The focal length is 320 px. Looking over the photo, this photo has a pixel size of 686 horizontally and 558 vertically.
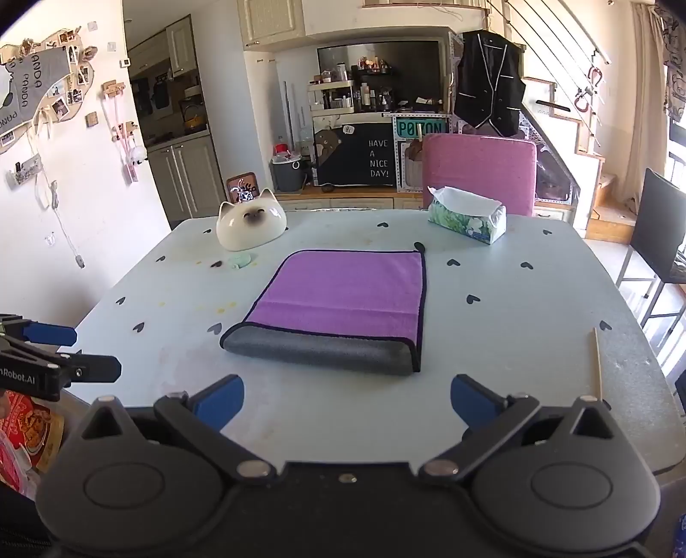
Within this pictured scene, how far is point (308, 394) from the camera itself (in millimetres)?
396

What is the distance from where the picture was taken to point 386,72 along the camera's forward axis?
1.80 meters

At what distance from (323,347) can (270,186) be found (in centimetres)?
225.4

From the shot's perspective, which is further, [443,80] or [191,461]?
[443,80]

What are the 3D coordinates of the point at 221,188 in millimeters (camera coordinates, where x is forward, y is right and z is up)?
(2445, -1091, 928)

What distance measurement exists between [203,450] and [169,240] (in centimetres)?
95.2

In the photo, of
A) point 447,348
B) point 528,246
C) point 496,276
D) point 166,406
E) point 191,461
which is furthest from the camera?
point 528,246

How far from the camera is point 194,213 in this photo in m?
2.66

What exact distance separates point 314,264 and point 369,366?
0.938 feet

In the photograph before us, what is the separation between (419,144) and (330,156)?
67.6 centimetres

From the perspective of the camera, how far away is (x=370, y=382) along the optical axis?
40.3 centimetres

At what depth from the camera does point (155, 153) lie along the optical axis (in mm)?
2295

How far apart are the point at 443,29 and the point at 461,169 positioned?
0.99 metres

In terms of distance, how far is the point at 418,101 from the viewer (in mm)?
2000

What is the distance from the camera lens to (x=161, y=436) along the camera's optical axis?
0.07m

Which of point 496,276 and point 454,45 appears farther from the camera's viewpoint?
point 454,45

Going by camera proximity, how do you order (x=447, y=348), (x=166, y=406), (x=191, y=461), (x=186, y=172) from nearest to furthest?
(x=191, y=461)
(x=166, y=406)
(x=447, y=348)
(x=186, y=172)

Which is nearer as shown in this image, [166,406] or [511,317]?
[166,406]

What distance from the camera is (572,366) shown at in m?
0.37

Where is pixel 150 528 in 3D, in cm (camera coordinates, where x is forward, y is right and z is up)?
(3.5, -3.3, -3.8)

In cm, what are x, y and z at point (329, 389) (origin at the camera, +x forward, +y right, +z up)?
(39.9, -2.7, -11.8)

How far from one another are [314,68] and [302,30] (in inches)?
21.86

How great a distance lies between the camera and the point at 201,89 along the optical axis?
6.191 ft
